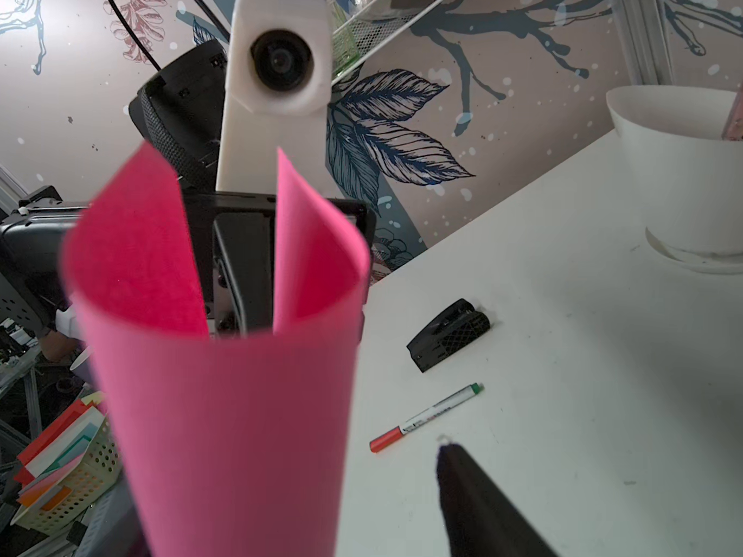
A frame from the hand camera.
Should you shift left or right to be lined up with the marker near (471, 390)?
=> right
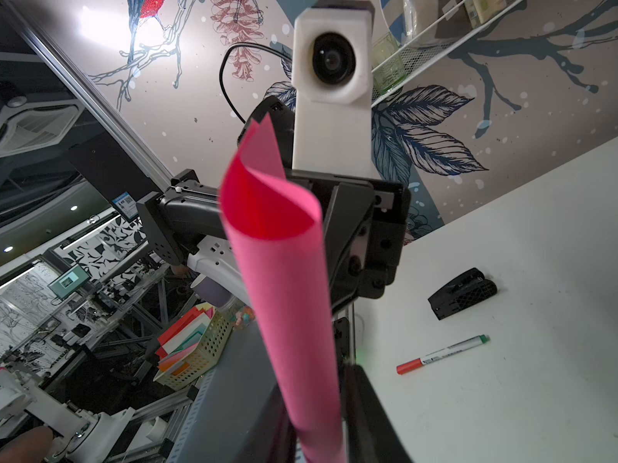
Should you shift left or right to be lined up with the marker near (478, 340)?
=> right
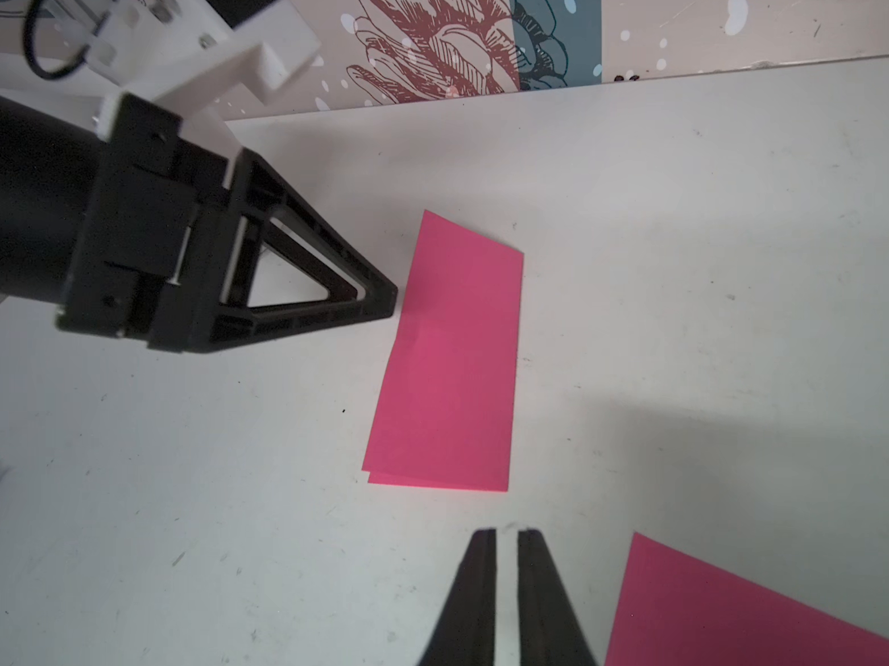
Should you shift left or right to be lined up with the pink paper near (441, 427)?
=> left
